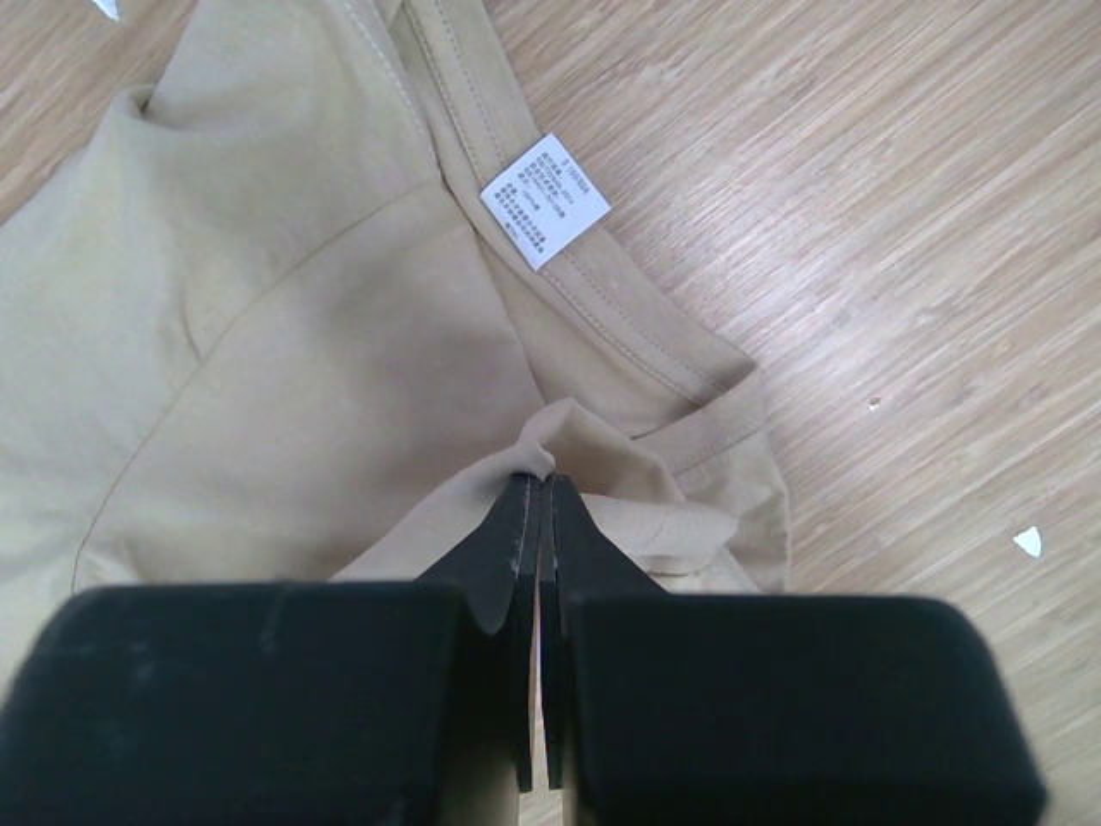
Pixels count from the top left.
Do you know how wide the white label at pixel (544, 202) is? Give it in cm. About 3.0 centimeters, judging by the image.
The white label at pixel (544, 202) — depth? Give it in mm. Roughly 213 millimeters.
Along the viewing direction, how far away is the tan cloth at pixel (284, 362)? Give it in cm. 23.1 centimeters from the camera.
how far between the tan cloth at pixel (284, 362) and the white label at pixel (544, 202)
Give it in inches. 4.1 inches
